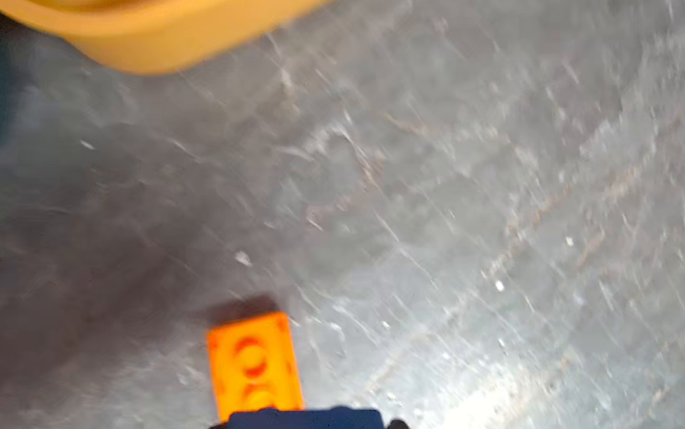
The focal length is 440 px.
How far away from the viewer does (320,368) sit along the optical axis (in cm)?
18.8

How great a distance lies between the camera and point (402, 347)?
7.64 inches

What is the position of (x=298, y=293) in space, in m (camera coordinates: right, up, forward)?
(-0.020, -0.031, 0.188)

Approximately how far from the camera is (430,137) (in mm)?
202

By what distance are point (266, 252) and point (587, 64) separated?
0.172m

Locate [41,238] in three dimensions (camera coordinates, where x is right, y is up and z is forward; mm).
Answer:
(-125, -9, 172)

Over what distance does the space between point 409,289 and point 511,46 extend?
117 mm

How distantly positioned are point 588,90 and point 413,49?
8.5 centimetres

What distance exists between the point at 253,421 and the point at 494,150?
16.4 centimetres

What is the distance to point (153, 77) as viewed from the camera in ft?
0.601

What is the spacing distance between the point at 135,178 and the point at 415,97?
128 millimetres

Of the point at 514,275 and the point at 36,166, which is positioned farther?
the point at 514,275

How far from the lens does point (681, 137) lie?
0.223 m

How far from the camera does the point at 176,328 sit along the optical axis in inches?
7.05

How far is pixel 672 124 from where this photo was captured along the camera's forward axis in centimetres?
22.2

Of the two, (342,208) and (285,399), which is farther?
(342,208)

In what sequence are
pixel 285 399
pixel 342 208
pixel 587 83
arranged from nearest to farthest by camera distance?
pixel 285 399, pixel 342 208, pixel 587 83

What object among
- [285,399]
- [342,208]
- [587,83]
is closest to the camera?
[285,399]

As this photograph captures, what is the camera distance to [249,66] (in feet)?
0.625

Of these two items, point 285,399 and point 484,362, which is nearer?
point 285,399

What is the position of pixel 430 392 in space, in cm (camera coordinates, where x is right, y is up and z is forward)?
(3.6, -7.0, 19.5)

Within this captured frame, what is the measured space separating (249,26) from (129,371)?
0.139 metres

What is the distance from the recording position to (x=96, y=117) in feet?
0.584
